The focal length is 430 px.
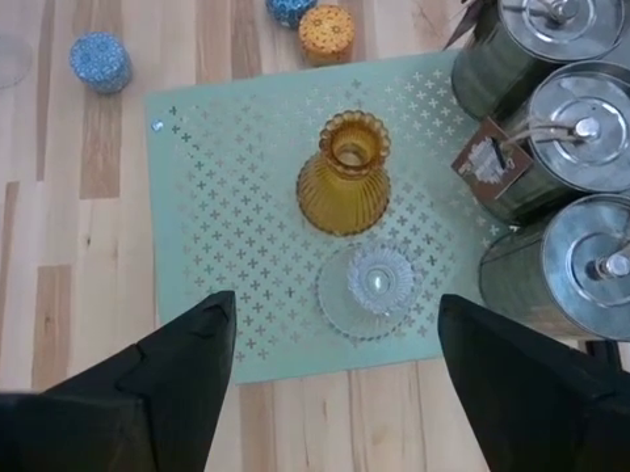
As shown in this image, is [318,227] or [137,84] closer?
[318,227]

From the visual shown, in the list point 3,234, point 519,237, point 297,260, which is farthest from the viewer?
point 3,234

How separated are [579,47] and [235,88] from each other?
232mm

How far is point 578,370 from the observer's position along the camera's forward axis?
67 mm

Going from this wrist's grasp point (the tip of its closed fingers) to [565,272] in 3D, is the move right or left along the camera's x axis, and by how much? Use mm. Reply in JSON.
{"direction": "right", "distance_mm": 125}

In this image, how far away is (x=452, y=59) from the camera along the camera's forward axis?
13.35 inches

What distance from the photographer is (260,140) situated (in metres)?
0.33

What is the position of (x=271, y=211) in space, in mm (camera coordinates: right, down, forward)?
(-33, -18, 315)

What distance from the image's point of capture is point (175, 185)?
1.039ft

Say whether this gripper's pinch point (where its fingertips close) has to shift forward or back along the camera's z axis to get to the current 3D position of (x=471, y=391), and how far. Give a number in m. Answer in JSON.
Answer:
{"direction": "back", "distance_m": 0.020}

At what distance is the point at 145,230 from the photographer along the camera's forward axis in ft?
1.52

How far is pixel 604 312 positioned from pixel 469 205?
0.395ft

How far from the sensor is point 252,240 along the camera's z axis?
0.31 m

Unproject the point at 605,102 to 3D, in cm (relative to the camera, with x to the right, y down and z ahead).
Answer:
(16.4, -7.5, 24.4)

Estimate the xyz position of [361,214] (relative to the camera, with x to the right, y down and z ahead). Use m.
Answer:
(0.031, -0.015, 0.290)

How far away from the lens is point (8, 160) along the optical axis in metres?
0.48

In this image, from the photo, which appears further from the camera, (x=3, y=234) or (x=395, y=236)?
(x=3, y=234)

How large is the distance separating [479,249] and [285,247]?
142 mm

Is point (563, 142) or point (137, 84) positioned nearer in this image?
point (563, 142)

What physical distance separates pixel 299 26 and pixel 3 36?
35.9 centimetres

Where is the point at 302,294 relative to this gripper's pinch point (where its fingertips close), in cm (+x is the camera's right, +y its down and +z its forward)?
(-1.6, 2.3, 19.4)

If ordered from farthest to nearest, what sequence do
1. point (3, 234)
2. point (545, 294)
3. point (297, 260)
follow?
point (3, 234)
point (297, 260)
point (545, 294)

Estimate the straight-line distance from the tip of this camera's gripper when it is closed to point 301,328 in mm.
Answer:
195

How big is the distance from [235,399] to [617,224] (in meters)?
0.36

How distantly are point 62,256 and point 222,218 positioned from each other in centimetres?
25.9

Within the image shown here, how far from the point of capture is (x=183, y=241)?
308mm

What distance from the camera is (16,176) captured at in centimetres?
47.7
